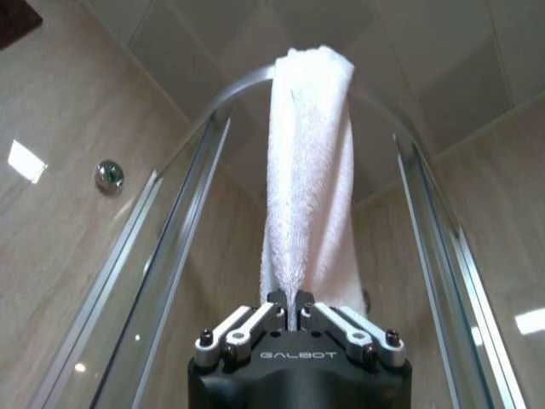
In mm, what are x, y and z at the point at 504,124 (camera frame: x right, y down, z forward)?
(933, -261, 1134)

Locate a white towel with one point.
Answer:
(308,153)

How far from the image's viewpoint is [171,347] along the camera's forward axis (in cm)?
96.4

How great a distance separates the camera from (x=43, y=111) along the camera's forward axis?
2.907ft

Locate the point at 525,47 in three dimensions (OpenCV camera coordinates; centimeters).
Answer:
(90.3, -44.1, 100.8)

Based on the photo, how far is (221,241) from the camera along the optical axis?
1.29 m

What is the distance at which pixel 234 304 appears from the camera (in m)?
1.22

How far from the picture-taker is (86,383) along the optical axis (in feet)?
2.30

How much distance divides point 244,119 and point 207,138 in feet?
1.67

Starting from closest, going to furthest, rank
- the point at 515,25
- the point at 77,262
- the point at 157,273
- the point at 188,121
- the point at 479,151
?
the point at 157,273 → the point at 77,262 → the point at 515,25 → the point at 479,151 → the point at 188,121

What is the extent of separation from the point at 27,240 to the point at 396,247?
1287mm

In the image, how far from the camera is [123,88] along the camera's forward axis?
3.757 feet

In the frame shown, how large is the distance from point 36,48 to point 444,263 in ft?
4.37

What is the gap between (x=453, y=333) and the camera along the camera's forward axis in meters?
0.54

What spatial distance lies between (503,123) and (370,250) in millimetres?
661

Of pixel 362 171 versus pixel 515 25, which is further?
pixel 362 171

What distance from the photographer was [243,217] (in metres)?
1.46

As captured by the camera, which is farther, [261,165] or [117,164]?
[261,165]
